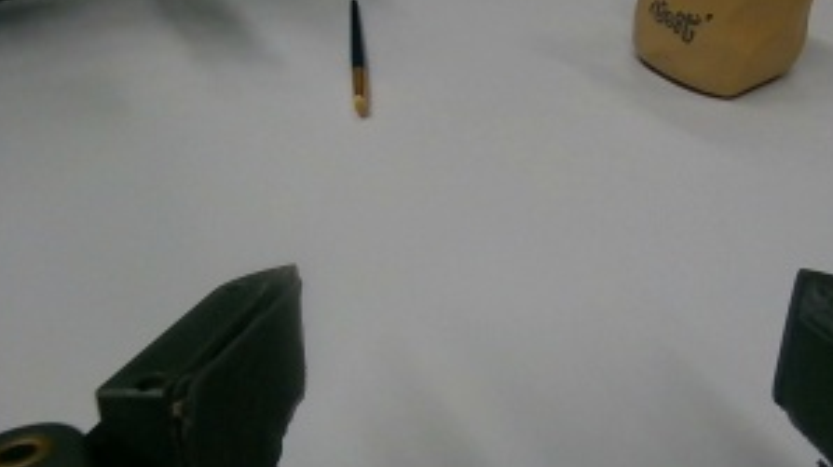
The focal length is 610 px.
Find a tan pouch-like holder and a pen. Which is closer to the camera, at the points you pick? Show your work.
Tan pouch-like holder: pixel (722, 23), depth ≈ 27.6 cm
Pen: pixel (356, 12), depth ≈ 39.5 cm
Compare the depths: 27.6 < 39.5
Answer: tan pouch-like holder
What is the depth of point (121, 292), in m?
0.231
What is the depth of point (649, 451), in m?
0.170
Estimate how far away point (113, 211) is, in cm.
26.8
